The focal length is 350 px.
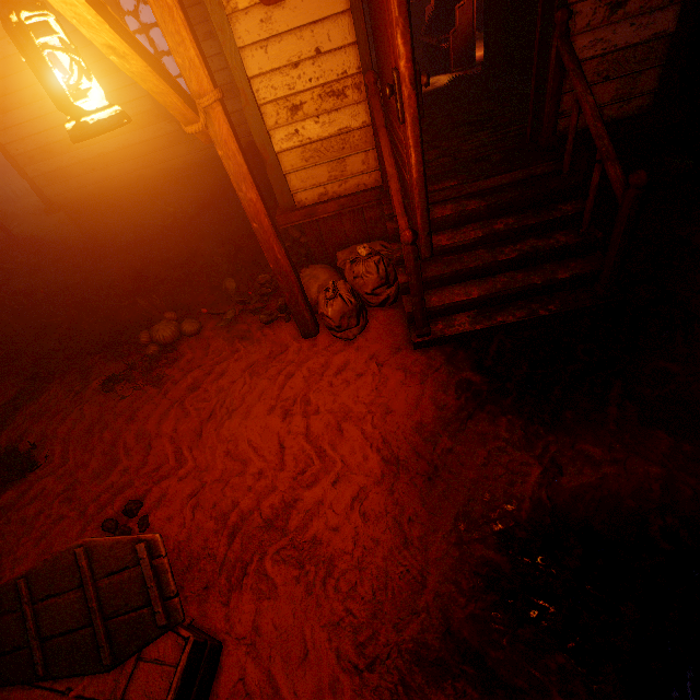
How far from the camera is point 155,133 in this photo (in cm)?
693

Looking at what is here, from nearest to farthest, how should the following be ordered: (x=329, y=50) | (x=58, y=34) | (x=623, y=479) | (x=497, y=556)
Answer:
1. (x=58, y=34)
2. (x=497, y=556)
3. (x=623, y=479)
4. (x=329, y=50)

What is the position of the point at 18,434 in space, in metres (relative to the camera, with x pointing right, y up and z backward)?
(-3.79, -0.97, -3.99)

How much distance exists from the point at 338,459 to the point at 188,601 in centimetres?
133

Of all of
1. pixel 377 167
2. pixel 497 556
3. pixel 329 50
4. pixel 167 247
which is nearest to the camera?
pixel 497 556

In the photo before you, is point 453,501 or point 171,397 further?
point 171,397

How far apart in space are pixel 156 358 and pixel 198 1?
5903 millimetres

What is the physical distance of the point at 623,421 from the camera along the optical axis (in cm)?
244

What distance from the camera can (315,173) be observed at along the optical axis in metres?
3.82

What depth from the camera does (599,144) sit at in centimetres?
271

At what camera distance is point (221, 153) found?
263 cm

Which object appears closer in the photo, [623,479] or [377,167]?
[623,479]

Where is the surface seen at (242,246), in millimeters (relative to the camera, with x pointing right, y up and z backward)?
(-1818, 1744, -5906)

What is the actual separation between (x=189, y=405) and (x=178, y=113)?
101 inches

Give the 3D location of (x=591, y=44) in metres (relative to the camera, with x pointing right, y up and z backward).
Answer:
(2.17, 2.75, -3.15)

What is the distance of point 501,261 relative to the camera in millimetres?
3295

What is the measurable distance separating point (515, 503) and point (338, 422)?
1452mm

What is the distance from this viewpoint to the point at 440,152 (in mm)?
4246

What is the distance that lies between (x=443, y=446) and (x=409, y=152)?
6.74ft

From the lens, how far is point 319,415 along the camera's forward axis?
10.3 feet

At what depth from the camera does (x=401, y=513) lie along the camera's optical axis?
2365mm

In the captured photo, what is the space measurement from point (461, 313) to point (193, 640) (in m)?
3.11

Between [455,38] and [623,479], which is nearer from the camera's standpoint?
[623,479]
